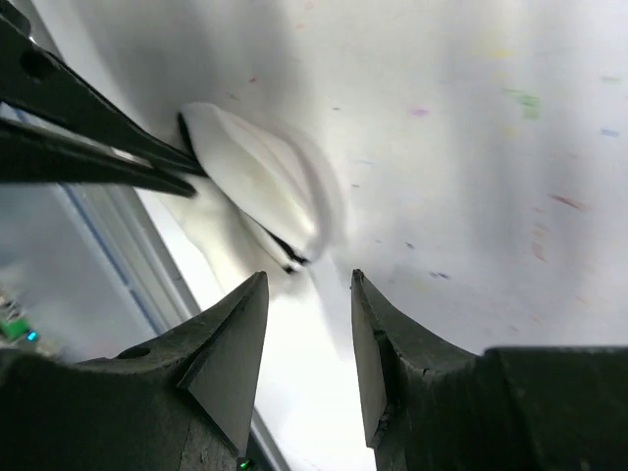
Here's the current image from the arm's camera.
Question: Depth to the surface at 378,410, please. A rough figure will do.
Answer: Roughly 8 cm.

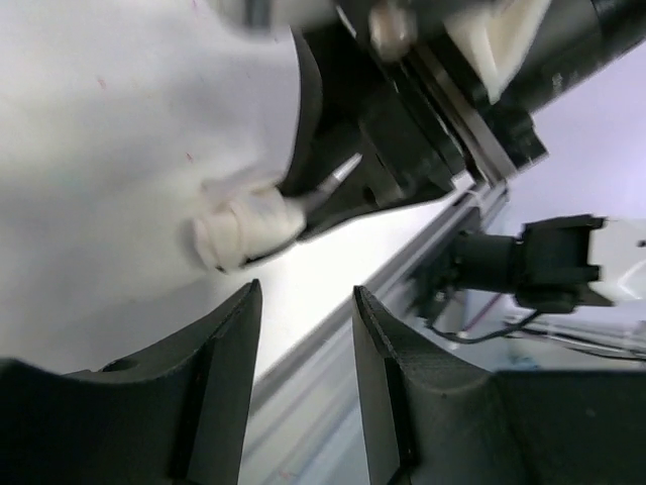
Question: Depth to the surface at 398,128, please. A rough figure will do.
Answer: Roughly 10 cm.

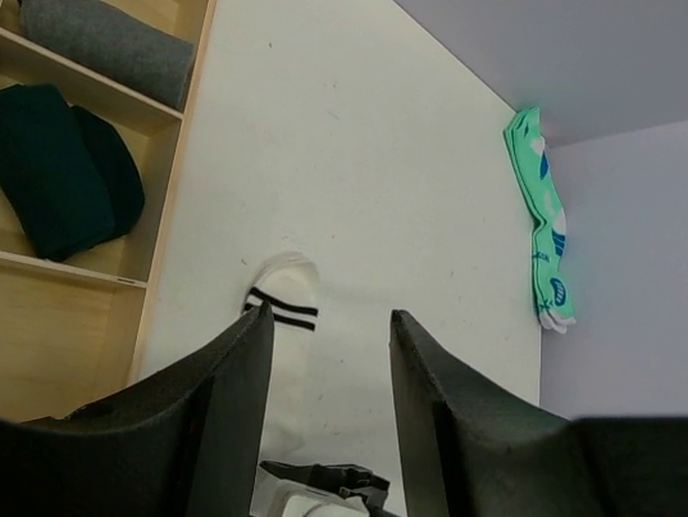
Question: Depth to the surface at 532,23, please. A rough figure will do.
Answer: Roughly 59 cm.

